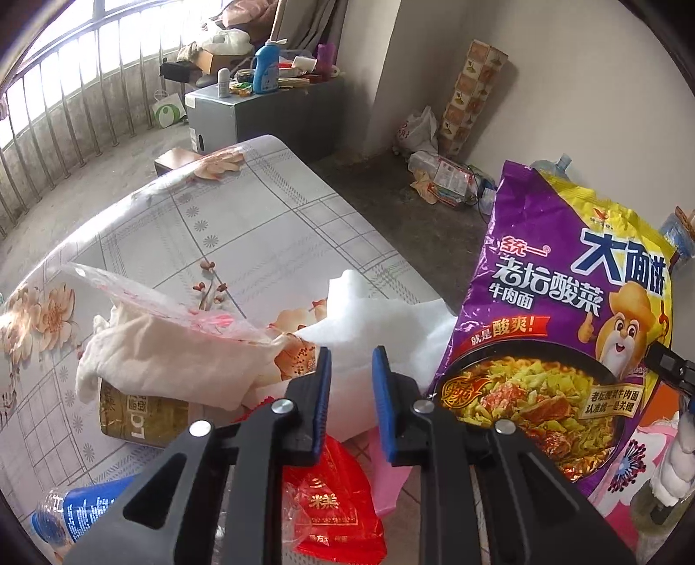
### closer to camera: the red plastic bag located at x=335, y=499 or the counter located at x=243, y=217?
The red plastic bag.

### i need the depth for the cream cloth located at x=173, y=356
I need it in millimetres.
Close to 118 mm.

### Range to the gold can located at x=139, y=417, in millimetres?
I'd estimate 106 mm.

### Guess how far the spot at pixel x=342, y=246 is from the lens. I need it in millimetres.
About 238 mm from the camera.

### How far does the camera sit from the spot at pixel x=472, y=137, in millimetres?
Approximately 1260 mm.

### Find the depth of the spot at pixel x=314, y=413. I need it in millimetres.
77 mm or so.

### Estimate depth: the spot at pixel x=254, y=169. I need it in millimetres.
I'd estimate 273 mm.

### dist the spot at pixel x=472, y=137 to the counter located at x=243, y=217, in millimetres?
I get 1568 mm.

